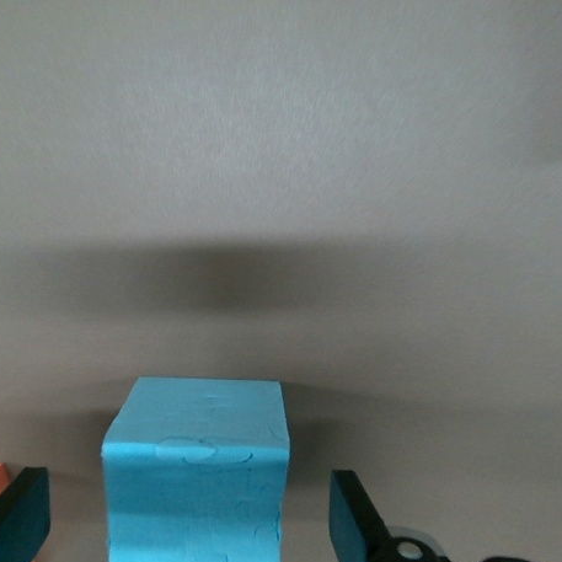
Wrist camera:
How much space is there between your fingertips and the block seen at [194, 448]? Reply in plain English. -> About 0.8 in from the block seen at [194, 448].
